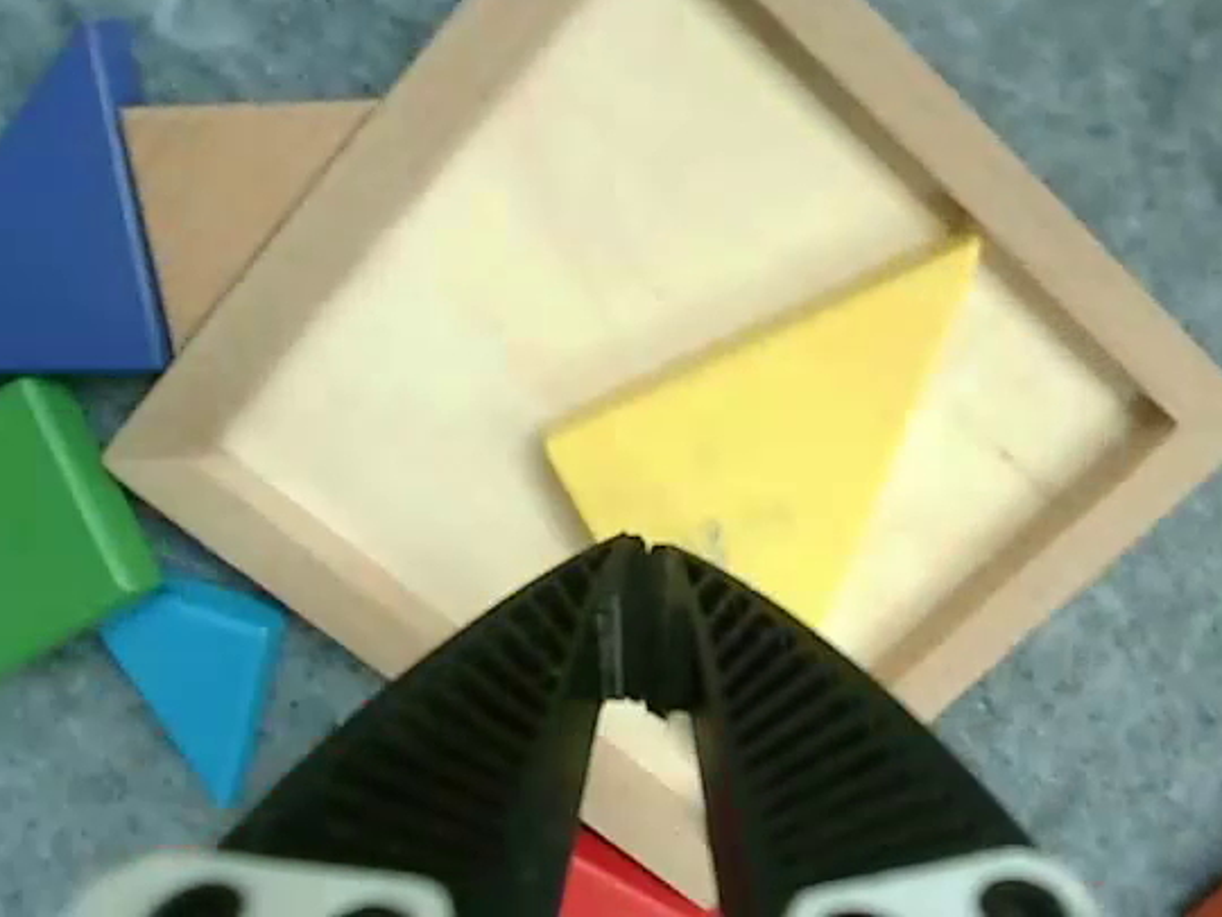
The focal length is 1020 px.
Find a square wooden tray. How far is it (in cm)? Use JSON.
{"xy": [419, 136], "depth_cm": 13.8}
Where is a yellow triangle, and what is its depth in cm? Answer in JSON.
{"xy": [790, 429], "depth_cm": 15.0}
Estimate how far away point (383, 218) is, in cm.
14.3
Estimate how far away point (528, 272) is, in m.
0.150
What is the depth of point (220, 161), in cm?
13.9
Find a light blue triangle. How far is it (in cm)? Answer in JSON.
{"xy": [193, 657], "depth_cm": 16.0}
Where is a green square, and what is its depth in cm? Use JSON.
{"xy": [44, 535], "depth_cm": 14.8}
